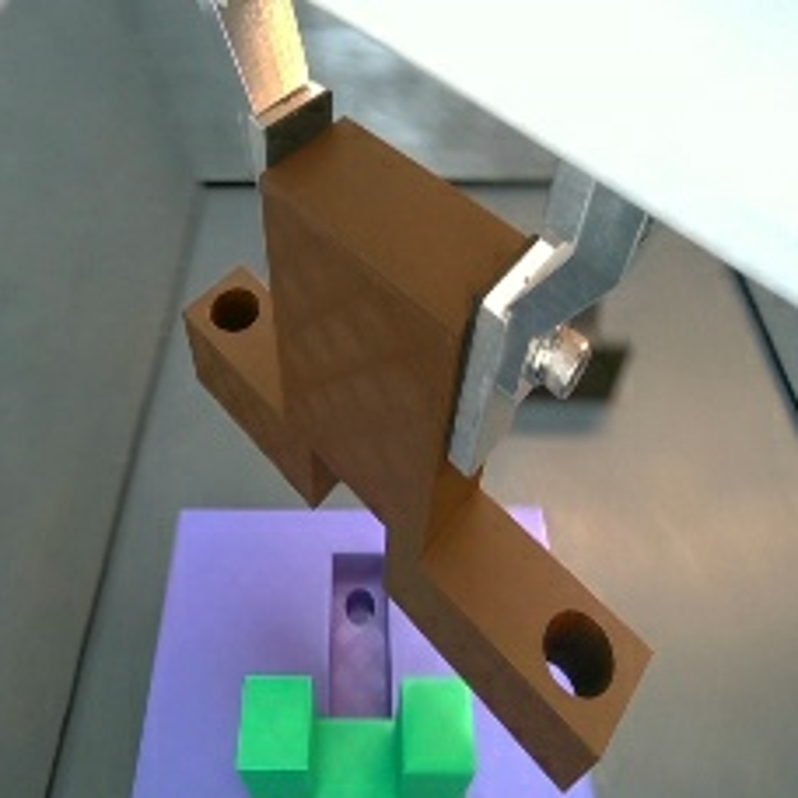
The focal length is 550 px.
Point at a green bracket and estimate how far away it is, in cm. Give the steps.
Position in the image: (418, 761)
Edges: (239, 746), (473, 752)
Apparent size = sqrt((473 - 239)^2 + (752 - 746)^2) = 234 px
Physical size: about 9.8 cm
Depth = focal length * physical size / apparent size = 550 * 9.8 / 234 = 23.0 cm
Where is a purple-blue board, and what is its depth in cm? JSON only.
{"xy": [250, 593], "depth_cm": 32.3}
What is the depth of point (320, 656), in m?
0.304
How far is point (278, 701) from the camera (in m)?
0.239
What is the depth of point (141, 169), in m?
0.539
